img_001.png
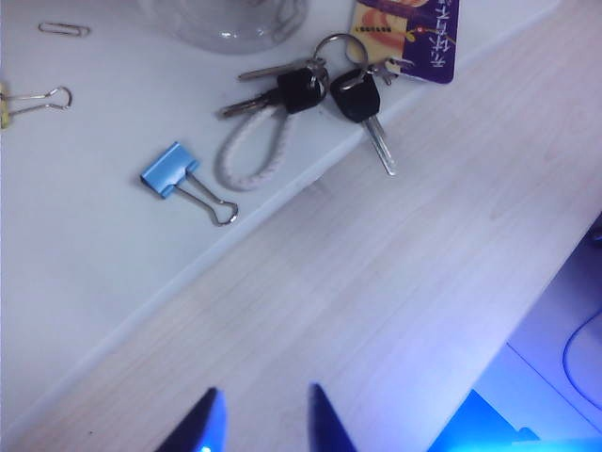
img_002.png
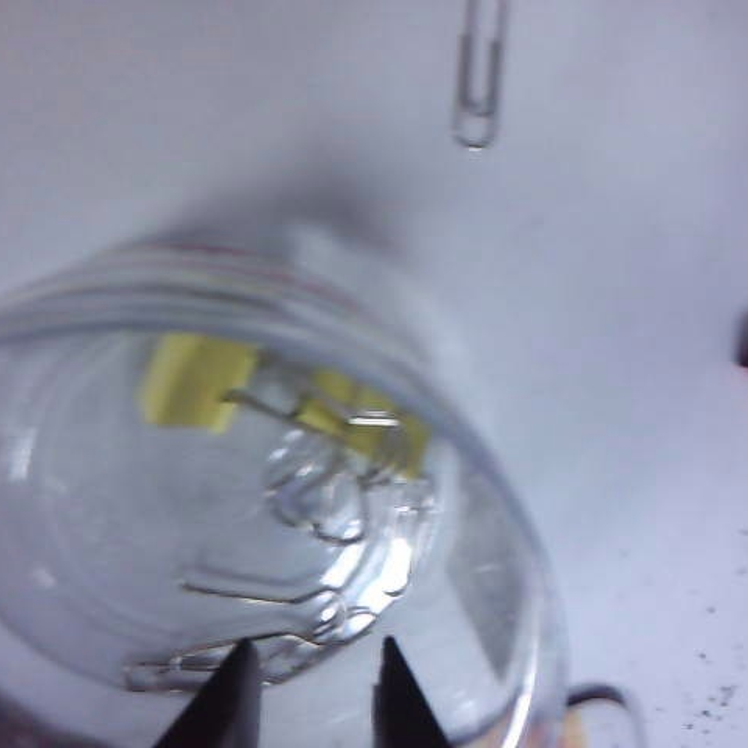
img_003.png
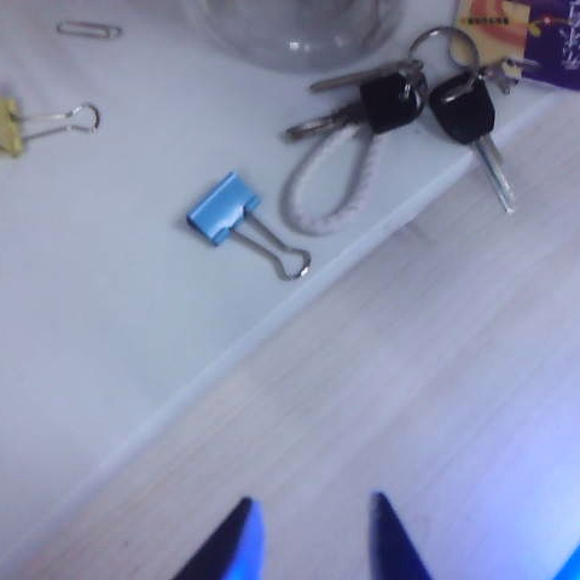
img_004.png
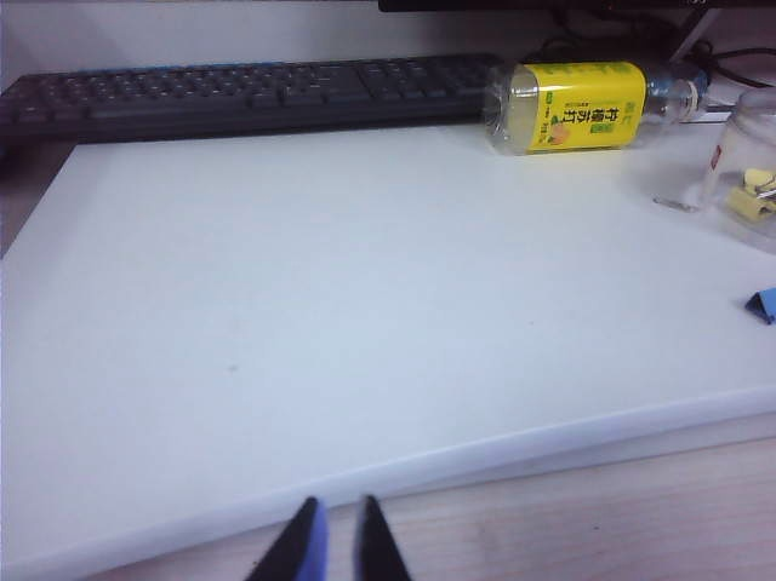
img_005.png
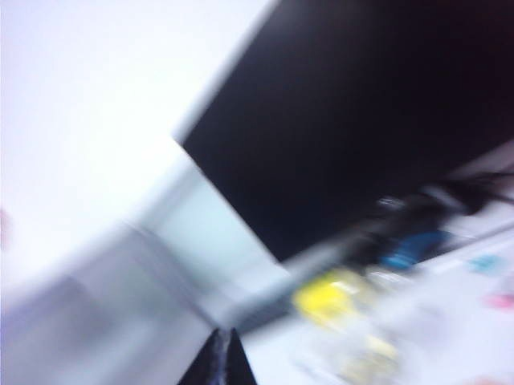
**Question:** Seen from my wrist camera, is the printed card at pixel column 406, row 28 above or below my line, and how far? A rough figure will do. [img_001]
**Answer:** Up by 6 centimeters

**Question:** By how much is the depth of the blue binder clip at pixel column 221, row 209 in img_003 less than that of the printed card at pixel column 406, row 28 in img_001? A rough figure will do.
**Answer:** 6 centimeters

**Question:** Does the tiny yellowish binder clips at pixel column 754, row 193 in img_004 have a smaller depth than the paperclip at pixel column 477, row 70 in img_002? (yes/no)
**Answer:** No

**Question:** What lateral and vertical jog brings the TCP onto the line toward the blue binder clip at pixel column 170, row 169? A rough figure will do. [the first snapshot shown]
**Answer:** Left by 6 centimeters / up by 0 centimeters

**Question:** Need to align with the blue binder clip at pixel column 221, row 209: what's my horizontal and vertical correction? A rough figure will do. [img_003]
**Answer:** Left by 5 centimeters / up by 0 centimeters

